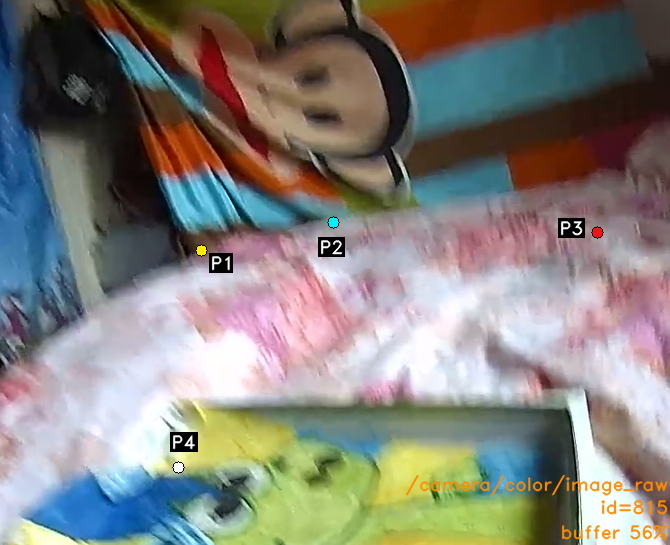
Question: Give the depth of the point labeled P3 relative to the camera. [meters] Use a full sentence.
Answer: From the viewpoint of this photo, the point labeled P3 is 1.052 m away.

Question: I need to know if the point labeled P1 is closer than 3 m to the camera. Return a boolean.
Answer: True

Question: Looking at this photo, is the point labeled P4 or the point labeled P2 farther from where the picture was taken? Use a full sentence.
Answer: Comparing the point labeled P4 with the point labeled P2, the object at greater depth is the point labeled P2.

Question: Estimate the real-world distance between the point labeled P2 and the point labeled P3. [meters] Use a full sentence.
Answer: The estimated distance from the point labeled P3 to the point labeled P2 is 0.672 m.

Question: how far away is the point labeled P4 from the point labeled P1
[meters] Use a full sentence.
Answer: A string stretched from the point labeled P1 to the point labeled P4 would measure 0.915 m.

